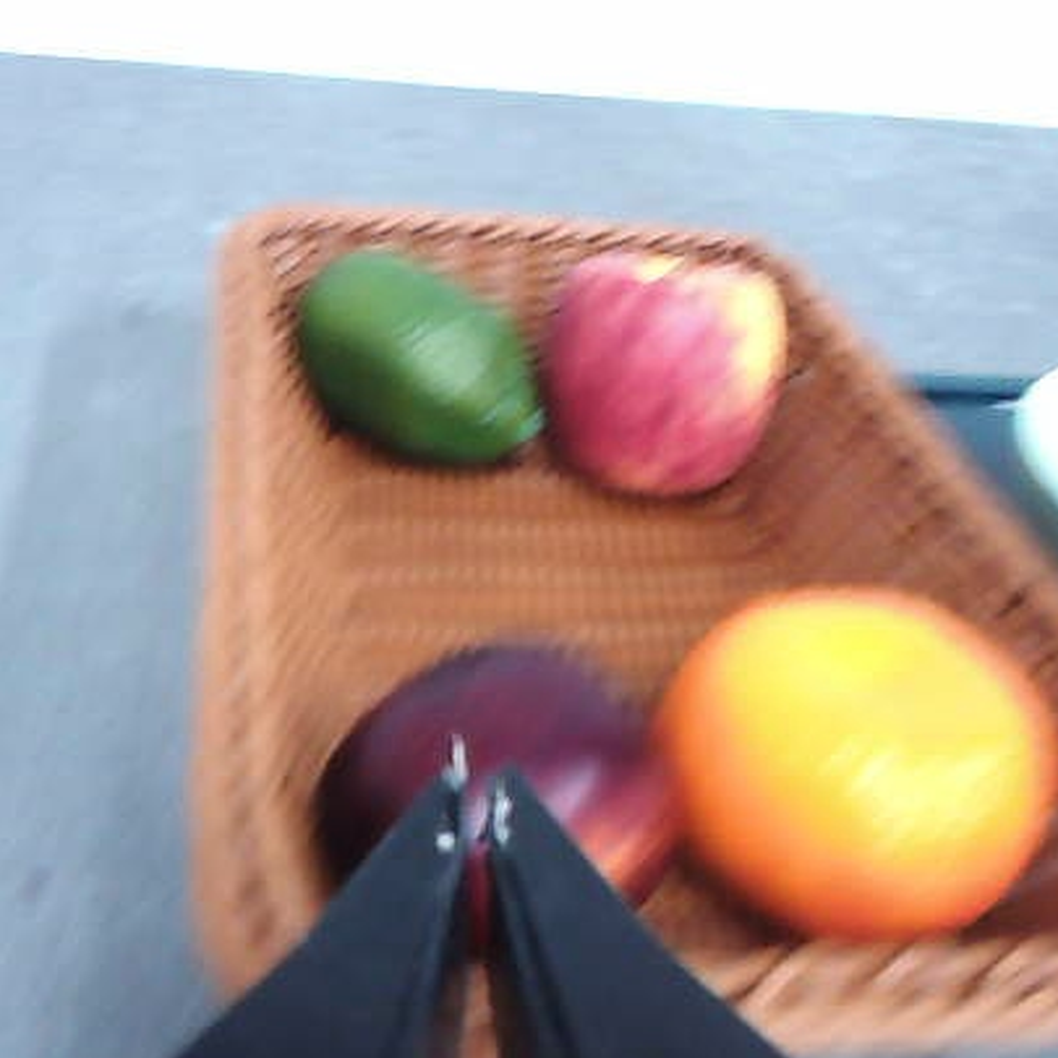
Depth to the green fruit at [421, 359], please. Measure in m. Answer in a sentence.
The green fruit at [421, 359] is at a depth of 0.345 metres.

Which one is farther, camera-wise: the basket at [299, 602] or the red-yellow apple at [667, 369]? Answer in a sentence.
Ranking the basket at [299, 602] and the red-yellow apple at [667, 369] by depth, the farther comes out as the red-yellow apple.

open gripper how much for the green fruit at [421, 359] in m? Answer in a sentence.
To fit around the green fruit at [421, 359], the fingers should spread 0.055 metres.

